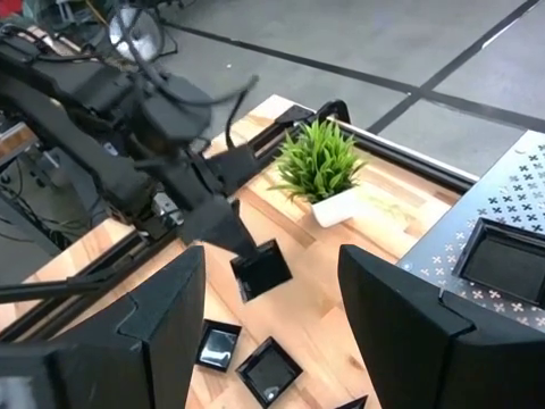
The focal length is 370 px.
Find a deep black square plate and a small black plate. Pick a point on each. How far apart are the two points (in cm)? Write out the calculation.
Deep black square plate: at (513, 259), depth ≈ 28.1 cm
Small black plate: at (268, 370), depth ≈ 45.0 cm
Offset in the image plane ≈ 24.0 cm
Depth offset = 45.0 - 28.1 = 16.9 cm
Straight-line distance = sqrt(offset in the image plane^2 + depth offset^2) = sqrt(24.0^2 + 16.9^2) = 29.4 cm
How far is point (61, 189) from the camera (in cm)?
249.5
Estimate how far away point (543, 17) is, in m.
2.054
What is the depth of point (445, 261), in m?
0.309
